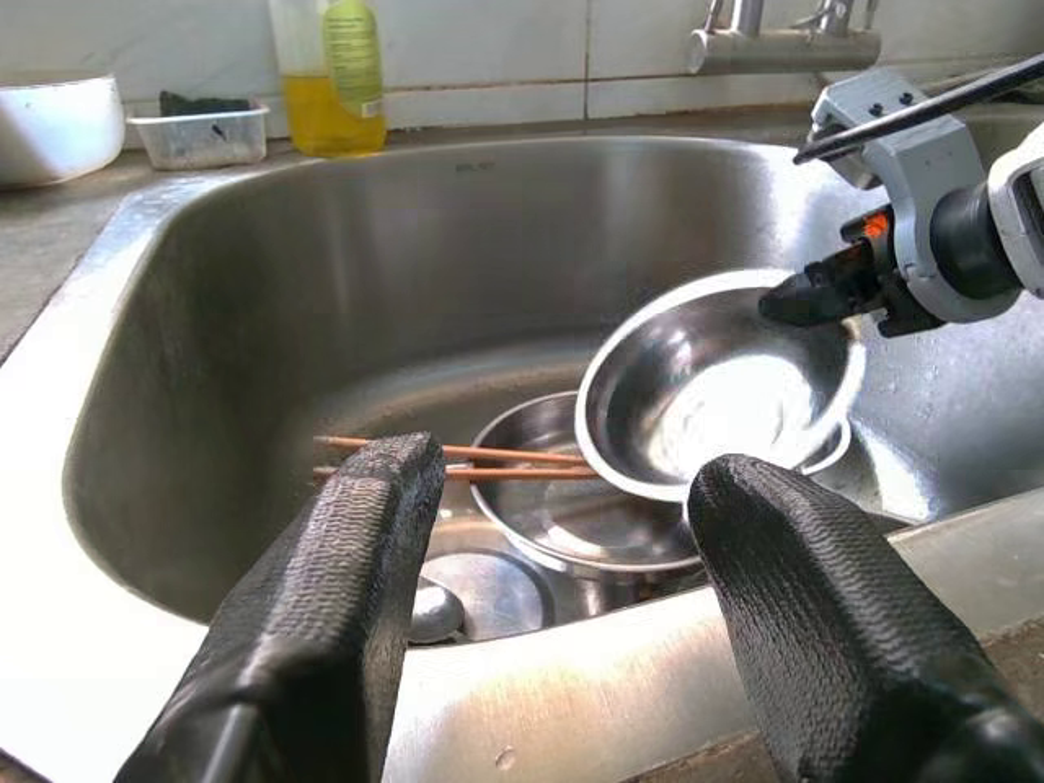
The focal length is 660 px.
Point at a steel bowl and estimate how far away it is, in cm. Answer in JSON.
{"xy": [702, 379], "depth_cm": 38.6}
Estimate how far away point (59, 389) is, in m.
0.185
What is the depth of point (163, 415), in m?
0.249
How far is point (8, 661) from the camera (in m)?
0.106
